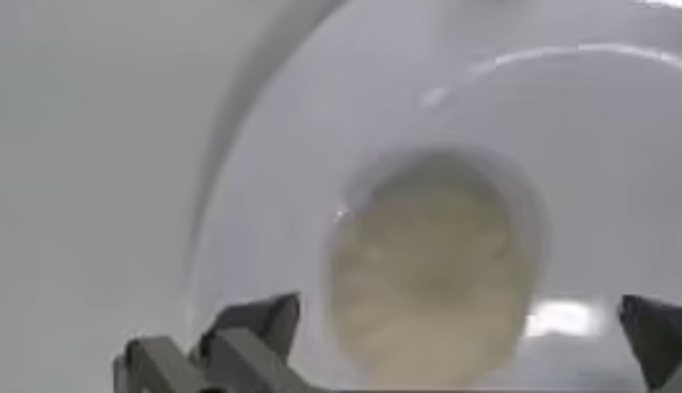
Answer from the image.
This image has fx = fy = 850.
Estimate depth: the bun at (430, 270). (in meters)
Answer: ~0.347 m
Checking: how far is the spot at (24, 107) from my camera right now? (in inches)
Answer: ~14.3 in
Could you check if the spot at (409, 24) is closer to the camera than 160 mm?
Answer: no
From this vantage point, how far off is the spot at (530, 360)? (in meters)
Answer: ~0.348 m
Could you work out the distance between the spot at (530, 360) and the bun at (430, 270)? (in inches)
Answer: ~2.2 in
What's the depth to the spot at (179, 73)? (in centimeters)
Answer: ~35.6 cm
